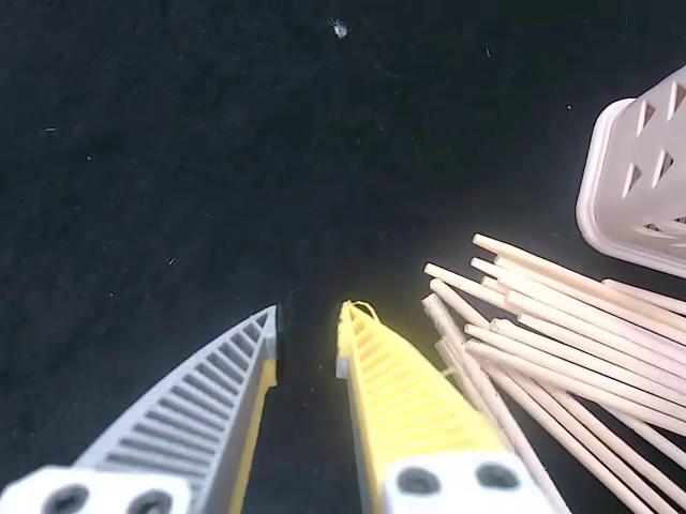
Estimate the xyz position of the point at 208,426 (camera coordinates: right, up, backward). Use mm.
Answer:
(-23, -34, -94)

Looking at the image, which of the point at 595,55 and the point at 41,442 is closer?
the point at 41,442

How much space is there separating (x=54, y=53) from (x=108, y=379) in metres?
0.139

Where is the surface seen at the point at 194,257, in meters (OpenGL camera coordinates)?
(-0.056, -0.003, -0.202)

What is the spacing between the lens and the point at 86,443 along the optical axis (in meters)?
0.192

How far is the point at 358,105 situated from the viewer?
0.214 m

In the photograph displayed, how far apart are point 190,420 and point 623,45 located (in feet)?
0.798

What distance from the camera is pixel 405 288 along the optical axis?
206 millimetres

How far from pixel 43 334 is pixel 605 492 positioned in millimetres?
237

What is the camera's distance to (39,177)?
20.2cm

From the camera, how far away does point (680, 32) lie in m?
0.227

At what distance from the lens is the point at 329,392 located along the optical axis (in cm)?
20.0

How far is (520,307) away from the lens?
20.6 centimetres

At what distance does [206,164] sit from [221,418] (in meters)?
0.134

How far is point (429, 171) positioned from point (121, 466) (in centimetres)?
16.7

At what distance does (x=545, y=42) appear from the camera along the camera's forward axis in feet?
0.729

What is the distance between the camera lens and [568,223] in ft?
0.702

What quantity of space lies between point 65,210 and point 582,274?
22.0cm

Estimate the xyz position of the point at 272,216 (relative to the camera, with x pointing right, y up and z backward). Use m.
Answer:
(-0.025, 0.015, -0.206)
